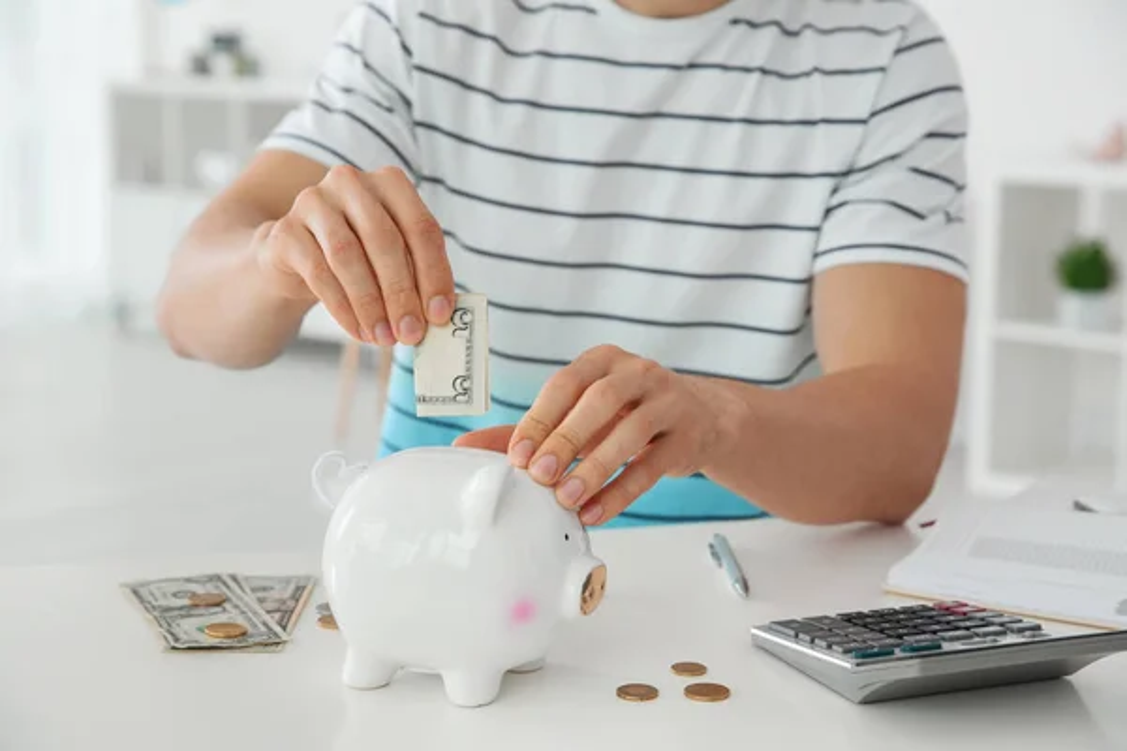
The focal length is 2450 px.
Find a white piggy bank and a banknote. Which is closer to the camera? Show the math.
White piggy bank: at (449, 567), depth ≈ 148.2 cm
Banknote: at (200, 618), depth ≈ 164.5 cm
Depths: 148.2 < 164.5
Answer: white piggy bank
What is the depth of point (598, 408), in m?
1.574
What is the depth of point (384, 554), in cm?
149.2
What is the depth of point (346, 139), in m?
2.112
